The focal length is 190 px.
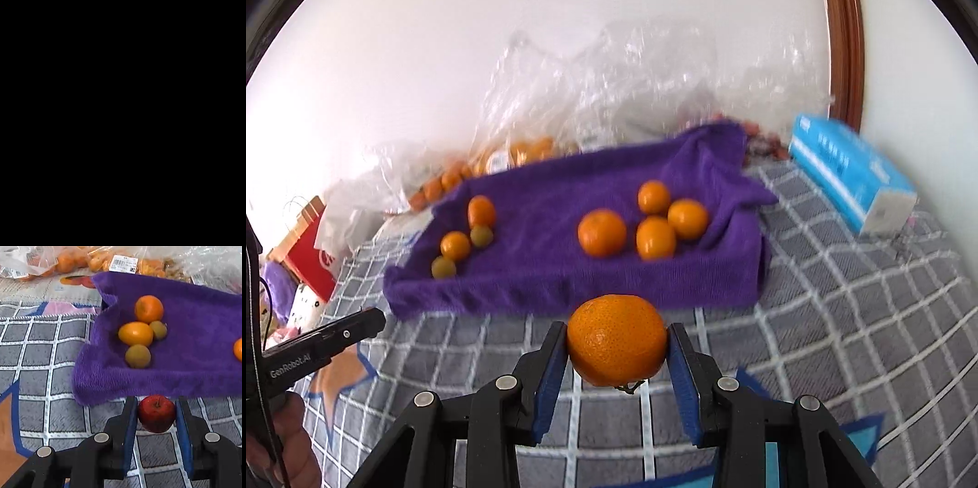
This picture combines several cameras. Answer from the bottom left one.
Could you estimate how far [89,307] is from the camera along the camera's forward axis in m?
0.276

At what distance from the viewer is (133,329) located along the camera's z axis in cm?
21.6

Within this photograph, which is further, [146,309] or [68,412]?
[146,309]

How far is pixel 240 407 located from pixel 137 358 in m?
0.143

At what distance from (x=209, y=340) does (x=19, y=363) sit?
262 mm

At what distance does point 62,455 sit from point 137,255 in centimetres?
35.7

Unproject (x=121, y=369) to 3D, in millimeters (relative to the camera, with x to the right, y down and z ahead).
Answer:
(1, 3, 169)

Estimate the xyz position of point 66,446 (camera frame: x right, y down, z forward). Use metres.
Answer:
(-0.051, 0.071, 0.155)

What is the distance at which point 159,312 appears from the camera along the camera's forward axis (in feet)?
0.785

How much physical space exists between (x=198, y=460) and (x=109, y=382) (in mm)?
111

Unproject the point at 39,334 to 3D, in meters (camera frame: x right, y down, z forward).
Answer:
(-0.108, -0.040, 0.231)

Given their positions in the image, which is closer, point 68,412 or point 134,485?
point 134,485

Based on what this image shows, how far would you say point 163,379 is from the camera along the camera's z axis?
0.173 m

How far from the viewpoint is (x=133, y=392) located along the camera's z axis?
0.185 meters

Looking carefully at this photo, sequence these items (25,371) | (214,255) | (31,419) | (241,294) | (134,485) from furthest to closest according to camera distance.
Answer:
1. (241,294)
2. (214,255)
3. (25,371)
4. (31,419)
5. (134,485)

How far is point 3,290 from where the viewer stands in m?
0.283

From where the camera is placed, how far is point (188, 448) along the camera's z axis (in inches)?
2.87

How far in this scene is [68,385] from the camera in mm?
187

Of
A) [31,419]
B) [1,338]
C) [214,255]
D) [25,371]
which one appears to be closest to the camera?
[31,419]

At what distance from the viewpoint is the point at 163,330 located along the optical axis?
9.32 inches

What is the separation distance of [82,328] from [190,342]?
149mm

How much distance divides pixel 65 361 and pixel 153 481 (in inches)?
5.95

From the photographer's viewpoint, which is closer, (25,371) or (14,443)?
(14,443)
